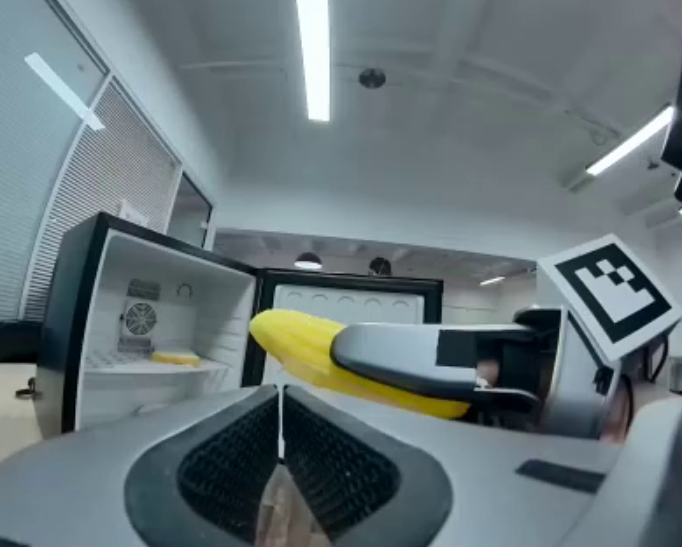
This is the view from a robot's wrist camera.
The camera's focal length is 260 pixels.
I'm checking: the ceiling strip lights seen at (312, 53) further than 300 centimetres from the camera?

no

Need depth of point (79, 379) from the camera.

25.9 centimetres

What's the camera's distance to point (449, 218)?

321.5 centimetres

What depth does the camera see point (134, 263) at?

49.3 centimetres

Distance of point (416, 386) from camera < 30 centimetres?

yes

